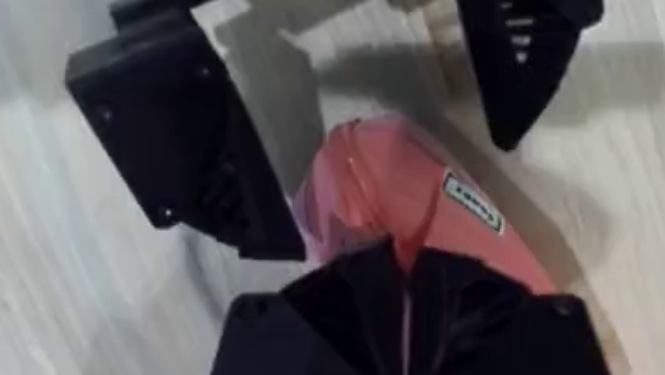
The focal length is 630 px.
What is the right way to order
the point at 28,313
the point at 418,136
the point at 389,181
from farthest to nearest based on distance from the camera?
the point at 28,313
the point at 418,136
the point at 389,181

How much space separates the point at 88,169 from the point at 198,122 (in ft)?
0.554

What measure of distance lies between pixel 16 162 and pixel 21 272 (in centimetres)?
6.0

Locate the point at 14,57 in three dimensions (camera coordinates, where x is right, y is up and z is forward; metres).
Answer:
(-0.158, 0.064, 0.338)

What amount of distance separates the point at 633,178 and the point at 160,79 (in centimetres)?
23.4

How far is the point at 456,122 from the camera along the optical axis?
0.313 m

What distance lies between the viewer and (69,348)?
1.191ft

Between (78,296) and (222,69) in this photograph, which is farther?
(78,296)

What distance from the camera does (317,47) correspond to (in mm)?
316

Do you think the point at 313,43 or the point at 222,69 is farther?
the point at 313,43

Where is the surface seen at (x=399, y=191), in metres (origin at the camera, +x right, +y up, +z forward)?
(0.024, -0.002, 0.219)

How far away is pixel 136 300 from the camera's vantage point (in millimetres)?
353

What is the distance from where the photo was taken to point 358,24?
311 millimetres

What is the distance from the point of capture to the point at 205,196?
0.214 metres

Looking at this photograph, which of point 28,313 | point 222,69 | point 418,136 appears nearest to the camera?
point 222,69

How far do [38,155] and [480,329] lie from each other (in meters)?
0.271

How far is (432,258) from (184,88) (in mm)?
88

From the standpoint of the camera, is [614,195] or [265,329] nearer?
[265,329]

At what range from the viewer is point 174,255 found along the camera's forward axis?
345mm

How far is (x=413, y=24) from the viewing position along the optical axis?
1.010 feet

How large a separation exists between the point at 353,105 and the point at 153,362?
0.592ft

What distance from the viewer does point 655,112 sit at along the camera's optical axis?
29.9cm

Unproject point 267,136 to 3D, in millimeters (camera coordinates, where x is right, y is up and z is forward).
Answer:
(-32, 26, 327)
